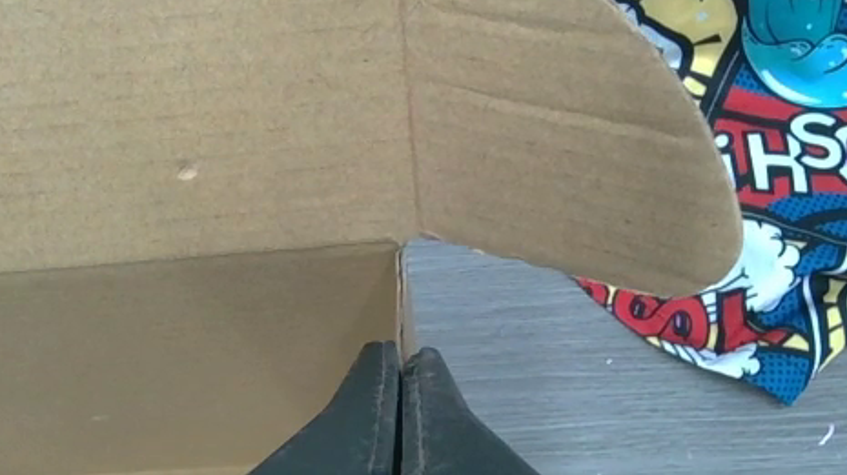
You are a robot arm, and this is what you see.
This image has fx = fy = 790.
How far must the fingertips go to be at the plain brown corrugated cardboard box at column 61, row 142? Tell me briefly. roughly 2.7in
